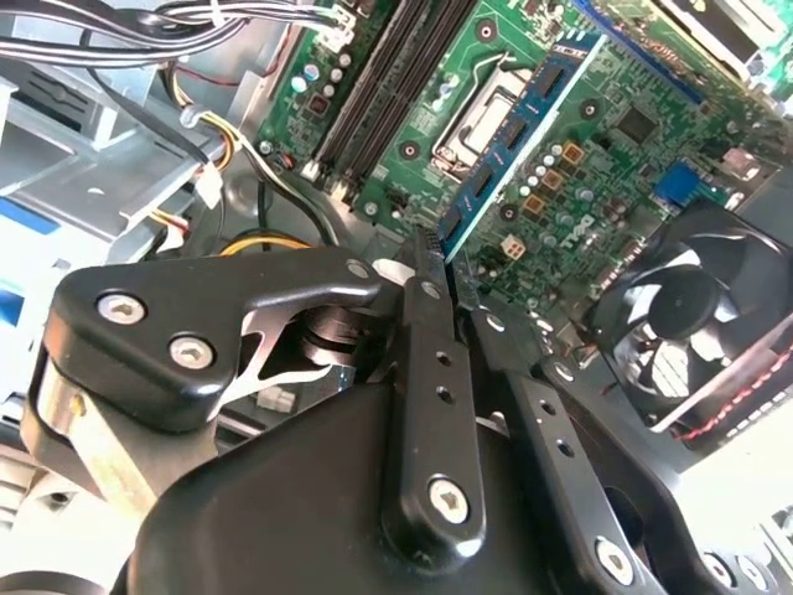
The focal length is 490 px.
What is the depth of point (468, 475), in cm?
7.1
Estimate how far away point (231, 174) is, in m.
0.31
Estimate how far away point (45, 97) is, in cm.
27.8
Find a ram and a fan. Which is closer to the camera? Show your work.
Ram: at (514, 141), depth: about 15.1 cm
Fan: at (694, 311), depth: about 22.4 cm
Comparison: 15.1 < 22.4
Closer to the camera: ram
